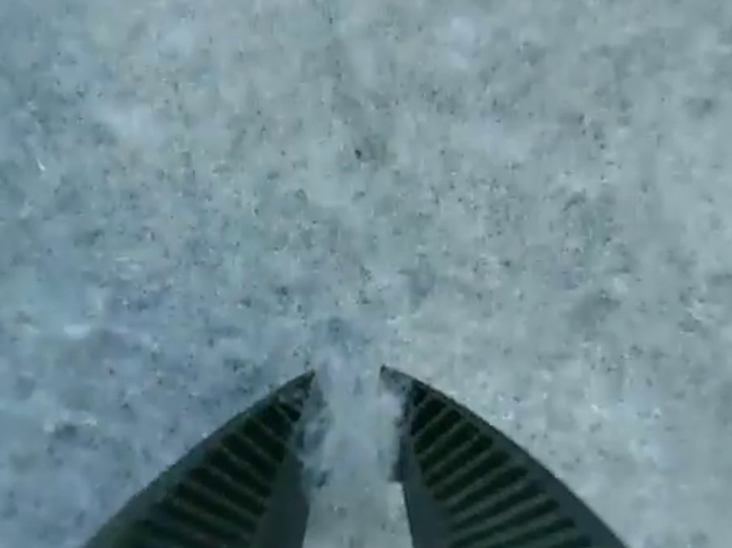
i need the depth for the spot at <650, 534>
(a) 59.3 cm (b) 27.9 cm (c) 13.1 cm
c
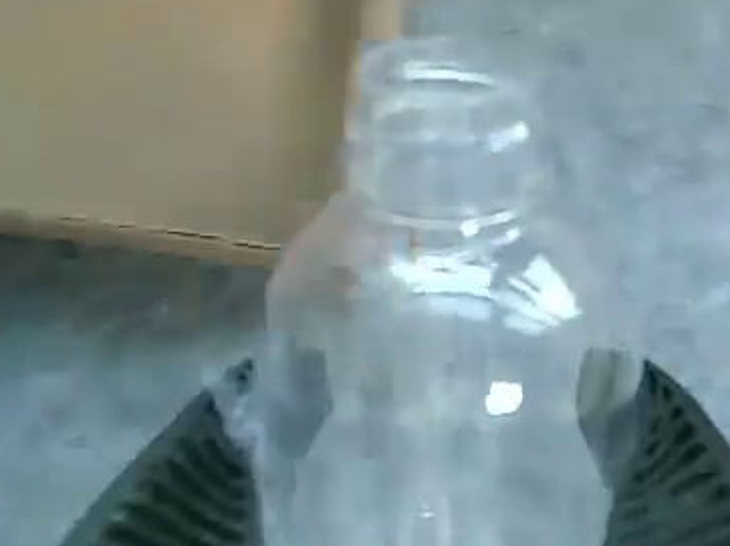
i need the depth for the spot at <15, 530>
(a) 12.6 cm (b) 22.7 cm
b
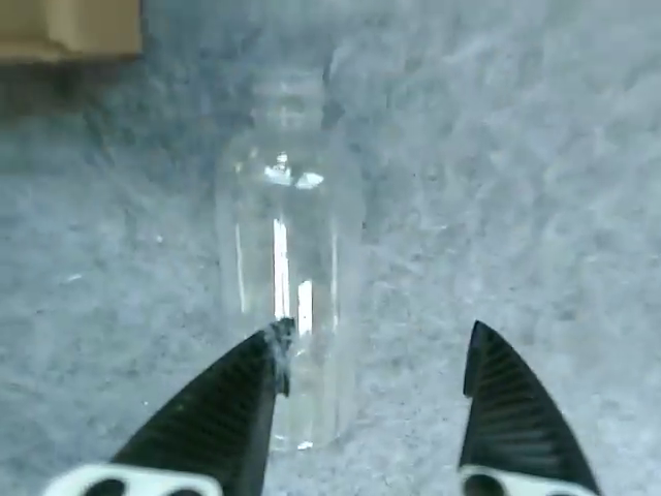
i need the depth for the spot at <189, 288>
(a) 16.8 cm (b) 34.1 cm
a
